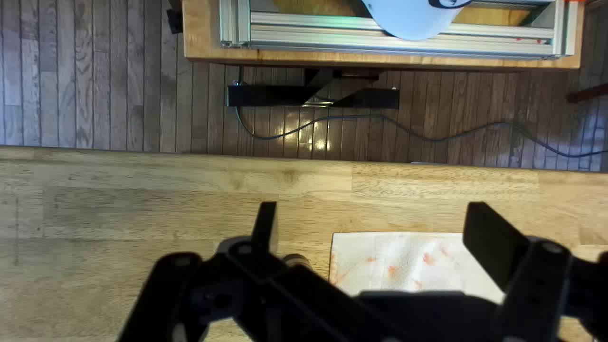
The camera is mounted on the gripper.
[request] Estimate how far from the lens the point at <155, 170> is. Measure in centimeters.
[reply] That's 44.4 cm.
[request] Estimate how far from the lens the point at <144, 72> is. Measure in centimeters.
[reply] That's 128.7 cm.
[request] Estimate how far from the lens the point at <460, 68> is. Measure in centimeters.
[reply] That's 53.8 cm.
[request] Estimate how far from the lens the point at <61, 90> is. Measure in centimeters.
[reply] That's 126.8 cm.
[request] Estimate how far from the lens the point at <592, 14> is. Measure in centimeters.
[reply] That's 148.1 cm.
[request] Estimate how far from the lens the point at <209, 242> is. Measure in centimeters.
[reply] That's 45.9 cm.
